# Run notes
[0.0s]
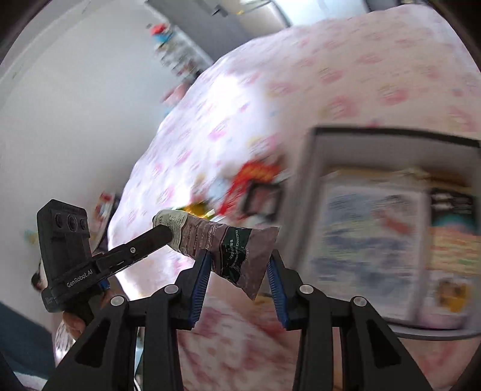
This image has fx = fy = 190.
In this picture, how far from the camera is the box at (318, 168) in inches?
approx. 9 inches
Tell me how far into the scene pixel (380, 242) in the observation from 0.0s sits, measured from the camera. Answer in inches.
approx. 7 inches
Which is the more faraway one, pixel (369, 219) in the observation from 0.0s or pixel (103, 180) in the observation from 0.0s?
pixel (103, 180) in the observation from 0.0s
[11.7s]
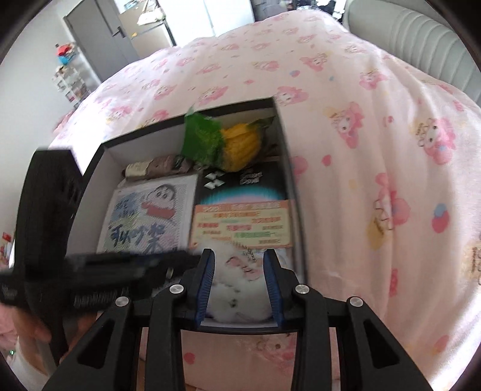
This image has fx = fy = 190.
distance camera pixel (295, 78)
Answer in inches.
approx. 13 inches
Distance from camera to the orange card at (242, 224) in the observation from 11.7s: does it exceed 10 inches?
no
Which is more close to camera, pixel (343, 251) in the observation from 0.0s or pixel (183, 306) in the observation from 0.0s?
pixel (183, 306) in the observation from 0.0s
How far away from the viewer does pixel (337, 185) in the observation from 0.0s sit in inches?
approx. 10 inches
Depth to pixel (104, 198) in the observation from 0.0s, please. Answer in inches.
approx. 53 inches
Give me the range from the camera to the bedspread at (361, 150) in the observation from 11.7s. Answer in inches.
approx. 8 inches
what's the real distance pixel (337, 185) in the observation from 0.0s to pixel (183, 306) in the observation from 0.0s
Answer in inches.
approx. 10 inches
